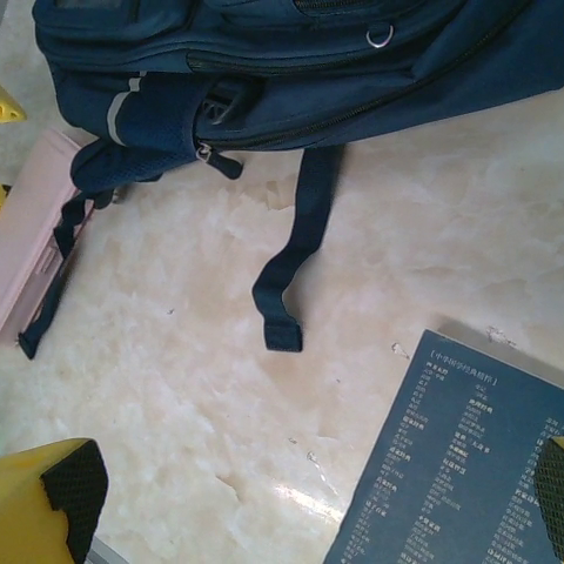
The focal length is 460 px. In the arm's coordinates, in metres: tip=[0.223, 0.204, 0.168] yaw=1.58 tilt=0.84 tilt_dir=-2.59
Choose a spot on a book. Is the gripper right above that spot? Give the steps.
Book: at (495, 471)
Going straight down, the gripper lands at: (475, 424)
Offset right in the picture ~ 0.007 m
Offset up in the picture ~ -0.021 m
Picture right, in the arm's axes = (cos(yaw), sin(yaw)) = (cos(1.58), sin(1.58)) = (-0.009, 1.000)
Picture up, in the arm's axes = (-sin(yaw), cos(yaw)) = (-1.000, -0.009)
Move = offset right * picture right + offset up * picture up = 0.007 * (-0.009, 1.000) + (-0.021) * (-1.000, -0.009) = (0.021, 0.007) m
Target = tip + move = (0.223, 0.204) + (0.021, 0.007) = (0.244, 0.211) m
Distance to move = sqrt(0.021**2 + 0.007**2) = 0.022 m
Lined up (within 0.02 m)? 0.022 >= 0.02, so no
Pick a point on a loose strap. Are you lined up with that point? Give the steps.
Loose strap: at (296, 247)
Going straight down, the gripper lands at: (475, 424)
Offset right in the picture ~ -0.102 m
Offset up in the picture ~ 0.105 m
Picture right, in the arm's axes = (cos(yaw), sin(yaw)) = (cos(1.58), sin(1.58)) = (-0.009, 1.000)
Picture up, in the arm's axes = (-sin(yaw), cos(yaw)) = (-1.000, -0.009)
Move = offset right * picture right + offset up * picture up = -0.102 * (-0.009, 1.000) + 0.105 * (-1.000, -0.009) = (-0.104, -0.103) m
Target = tip + move = (0.223, 0.204) + (-0.104, -0.103) = (0.119, 0.101) m
Distance to move = sqrt((-0.104)**2 + (-0.103)**2) = 0.146 m
Lined up (within 0.02 m)? 0.146 >= 0.02, so no
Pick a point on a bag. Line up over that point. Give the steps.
Bag: at (296, 60)
Going straight down, the gripper lands at: (475, 424)
Offset right in the picture ~ -0.066 m
Offset up in the picture ~ 0.190 m
Picture right, in the arm's axes = (cos(yaw), sin(yaw)) = (cos(1.58), sin(1.58)) = (-0.009, 1.000)
Picture up, in the arm's axes = (-sin(yaw), cos(yaw)) = (-1.000, -0.009)
Move = offset right * picture right + offset up * picture up = -0.066 * (-0.009, 1.000) + 0.190 * (-1.000, -0.009) = (-0.189, -0.068) m
Target = tip + move = (0.223, 0.204) + (-0.189, -0.068) = (0.034, 0.136) m
Distance to move = sqrt((-0.189)**2 + (-0.068)**2) = 0.201 m
Lined up before the move (within 0.02 m)? 0.201 >= 0.02, so no
